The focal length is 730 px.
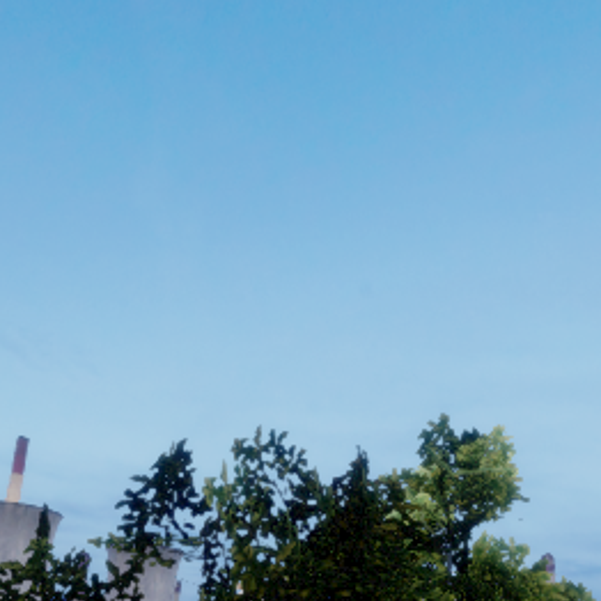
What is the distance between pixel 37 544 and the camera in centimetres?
718

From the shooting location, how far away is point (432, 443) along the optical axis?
1579 centimetres

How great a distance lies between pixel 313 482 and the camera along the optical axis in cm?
767

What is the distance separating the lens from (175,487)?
7928 mm

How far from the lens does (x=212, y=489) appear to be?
7.22m

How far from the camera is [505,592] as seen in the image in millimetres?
12928
